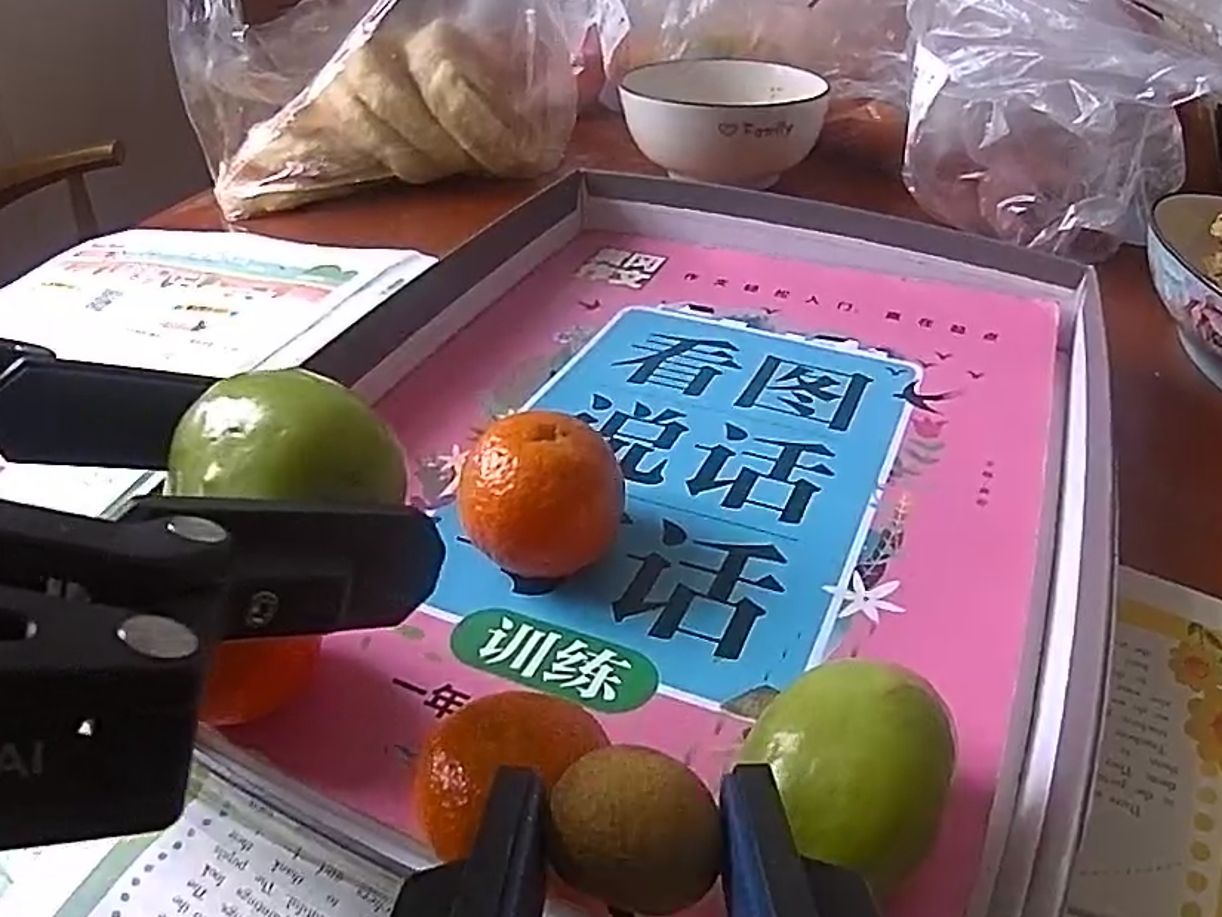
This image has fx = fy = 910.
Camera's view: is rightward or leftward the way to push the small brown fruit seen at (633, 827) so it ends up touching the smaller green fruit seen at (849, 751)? rightward
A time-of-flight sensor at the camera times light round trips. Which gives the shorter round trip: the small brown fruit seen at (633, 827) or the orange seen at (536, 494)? the small brown fruit
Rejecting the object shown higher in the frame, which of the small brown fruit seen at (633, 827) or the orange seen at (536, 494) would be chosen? the small brown fruit
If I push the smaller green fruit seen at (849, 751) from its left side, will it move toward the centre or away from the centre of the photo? away from the centre
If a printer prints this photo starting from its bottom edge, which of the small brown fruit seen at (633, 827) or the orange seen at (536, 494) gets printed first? the small brown fruit
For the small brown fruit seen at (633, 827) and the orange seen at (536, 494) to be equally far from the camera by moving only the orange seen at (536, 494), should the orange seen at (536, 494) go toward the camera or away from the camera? toward the camera
